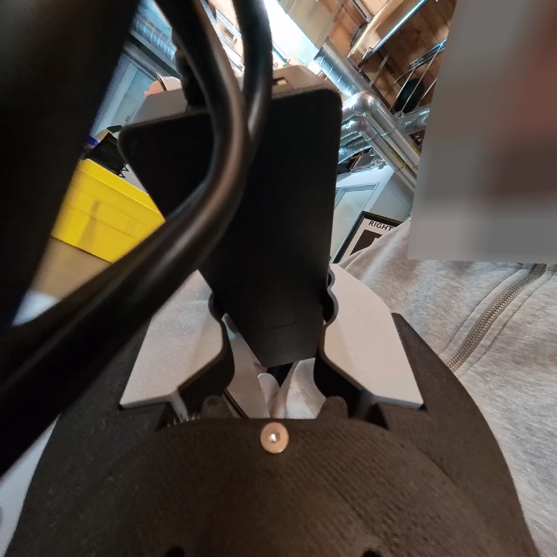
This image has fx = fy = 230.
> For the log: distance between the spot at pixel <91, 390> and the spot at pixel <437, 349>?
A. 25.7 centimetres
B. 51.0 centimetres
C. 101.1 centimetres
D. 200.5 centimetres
A
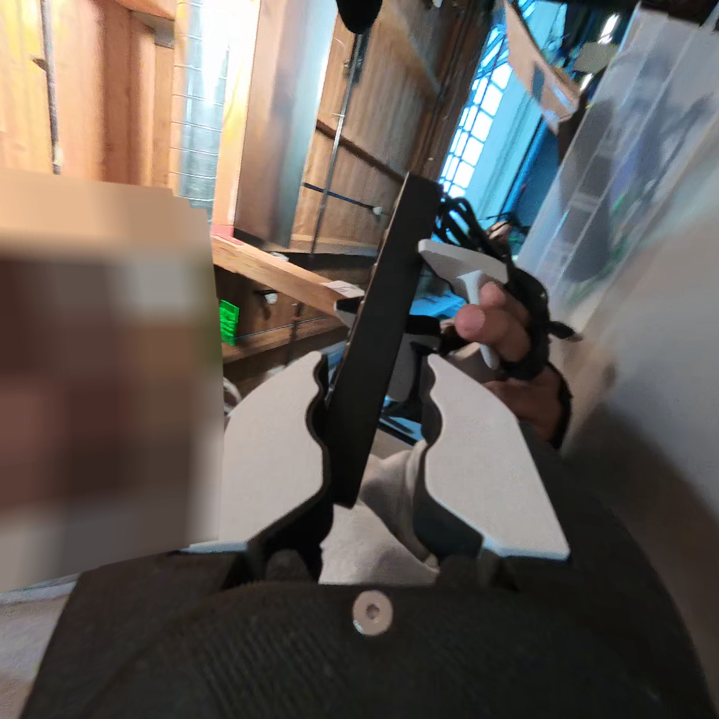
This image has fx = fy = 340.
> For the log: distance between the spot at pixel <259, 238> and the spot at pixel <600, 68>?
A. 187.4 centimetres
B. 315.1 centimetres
B
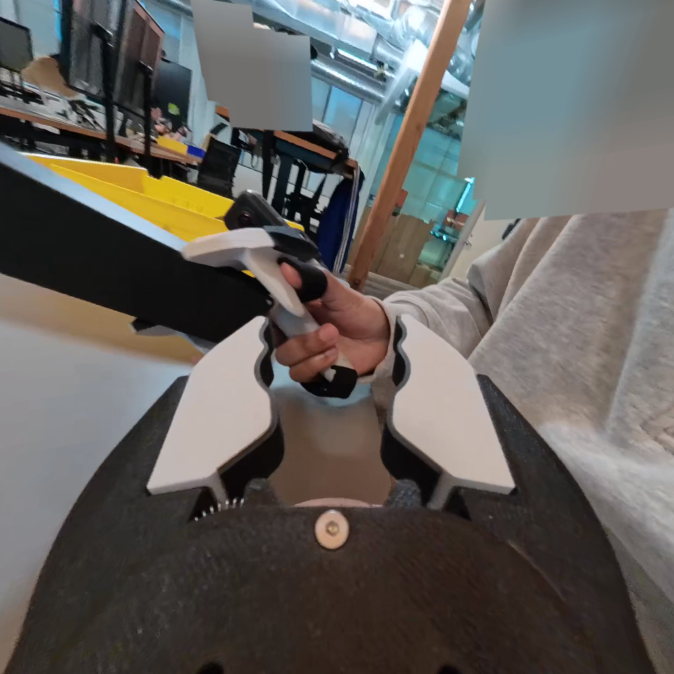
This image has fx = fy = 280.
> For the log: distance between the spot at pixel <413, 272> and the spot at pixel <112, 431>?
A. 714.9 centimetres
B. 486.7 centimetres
B
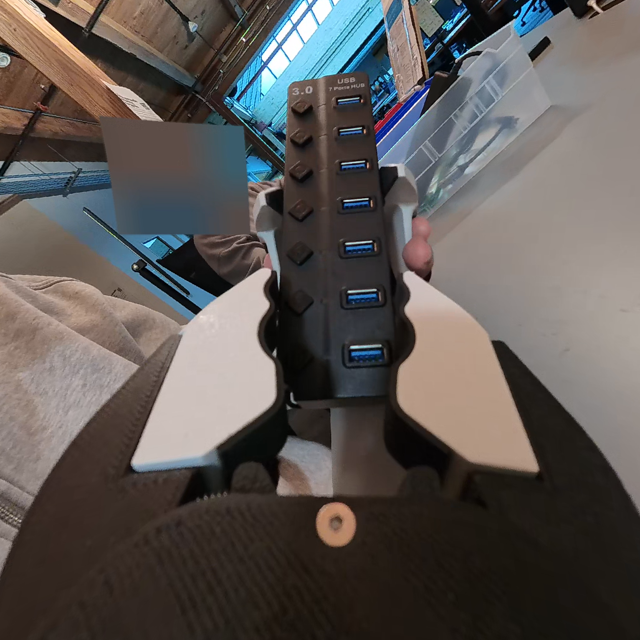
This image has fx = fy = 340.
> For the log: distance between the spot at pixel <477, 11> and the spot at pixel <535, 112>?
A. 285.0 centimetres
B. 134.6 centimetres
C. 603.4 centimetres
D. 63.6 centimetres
B
